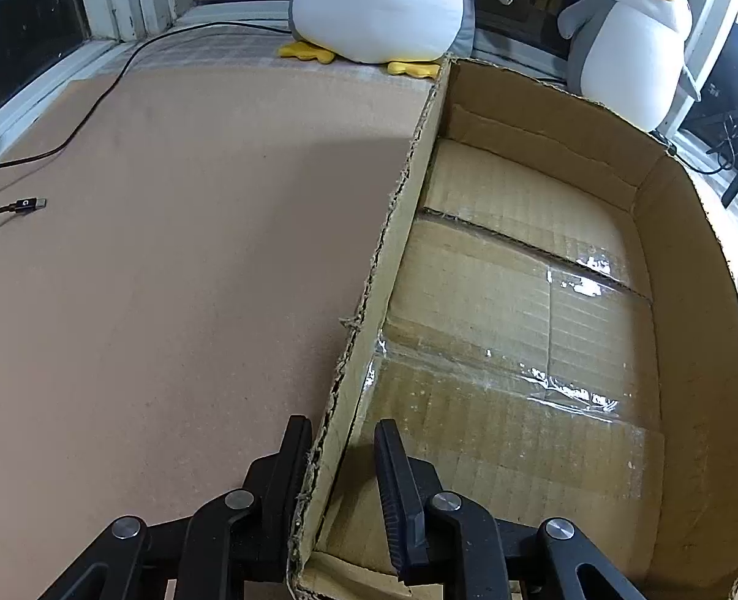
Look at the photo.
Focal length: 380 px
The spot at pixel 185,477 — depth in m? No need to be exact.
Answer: 0.12 m
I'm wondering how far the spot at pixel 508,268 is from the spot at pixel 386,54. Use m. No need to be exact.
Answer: 0.24 m
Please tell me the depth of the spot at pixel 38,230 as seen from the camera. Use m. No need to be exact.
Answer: 0.17 m
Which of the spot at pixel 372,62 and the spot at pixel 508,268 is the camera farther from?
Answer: the spot at pixel 372,62
